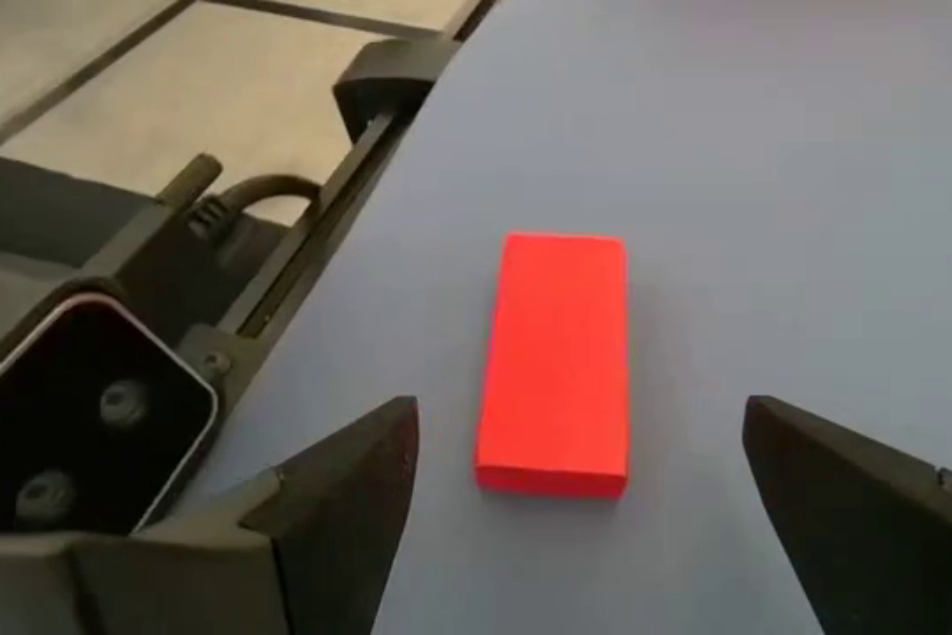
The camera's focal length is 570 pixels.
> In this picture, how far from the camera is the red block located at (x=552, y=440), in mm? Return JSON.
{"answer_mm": 115}
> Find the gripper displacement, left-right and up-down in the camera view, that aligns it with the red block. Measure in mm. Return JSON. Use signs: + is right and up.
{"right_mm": -5, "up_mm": -7}
